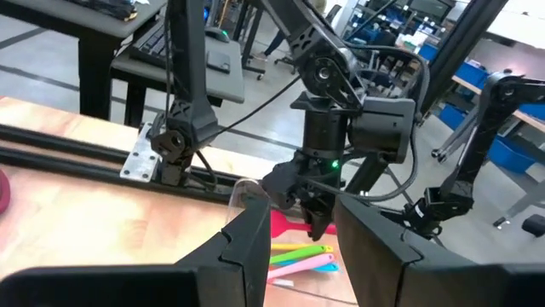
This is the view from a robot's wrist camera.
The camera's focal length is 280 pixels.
The distance from the camera to pixel 23,210 is 38.3 cm.
Pixel 283,131 lies at roughly 276.0 cm from the camera.
The image puts pixel 517,92 at a depth of 45.7 cm.
